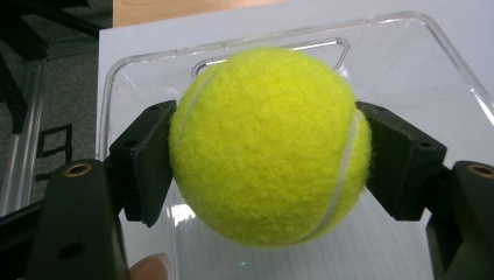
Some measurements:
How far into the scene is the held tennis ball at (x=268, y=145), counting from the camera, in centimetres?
About 7.3 cm from the camera.
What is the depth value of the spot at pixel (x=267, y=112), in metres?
About 0.074 m from the camera.
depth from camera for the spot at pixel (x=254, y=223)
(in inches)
I'd estimate 3.1 in.
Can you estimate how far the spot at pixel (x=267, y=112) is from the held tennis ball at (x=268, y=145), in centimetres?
Roughly 1.0 cm.
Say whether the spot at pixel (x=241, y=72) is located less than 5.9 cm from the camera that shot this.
No
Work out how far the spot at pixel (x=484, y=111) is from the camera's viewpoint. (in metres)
About 0.186 m.
